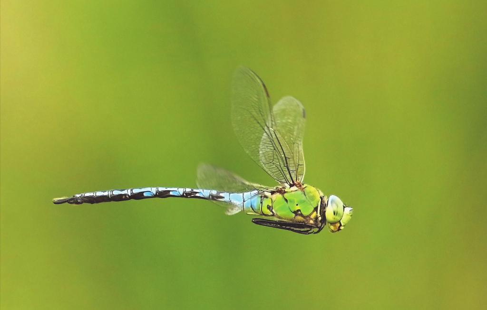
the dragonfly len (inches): 3.0
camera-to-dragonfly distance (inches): 5.6
